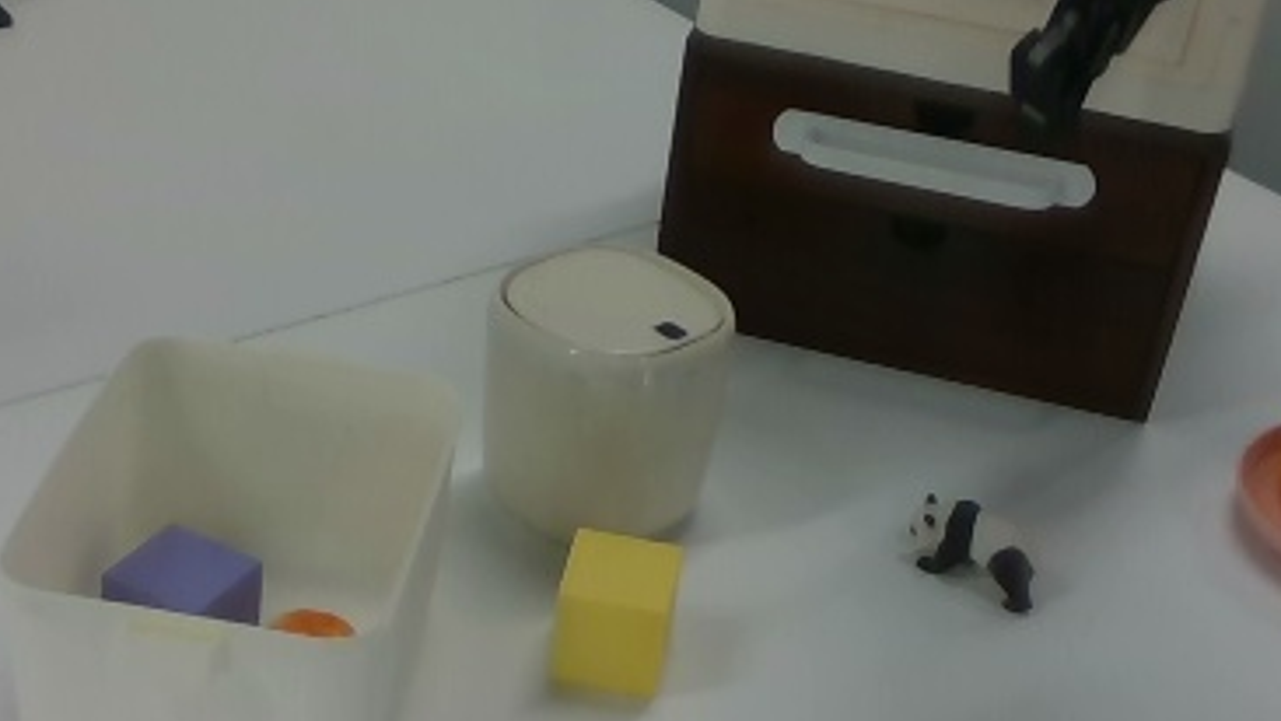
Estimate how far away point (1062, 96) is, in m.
1.22
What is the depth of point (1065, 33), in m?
1.17
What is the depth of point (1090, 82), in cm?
125.4
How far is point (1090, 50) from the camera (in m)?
1.19
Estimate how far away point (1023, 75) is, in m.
1.19
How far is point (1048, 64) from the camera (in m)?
1.17
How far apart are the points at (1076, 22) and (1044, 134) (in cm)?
10.5
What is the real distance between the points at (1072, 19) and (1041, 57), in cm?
2.8
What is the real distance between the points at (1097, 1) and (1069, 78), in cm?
6.8
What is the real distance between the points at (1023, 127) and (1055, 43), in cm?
9.5
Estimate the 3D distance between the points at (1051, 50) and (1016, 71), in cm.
3.0
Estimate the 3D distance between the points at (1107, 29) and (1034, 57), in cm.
4.8
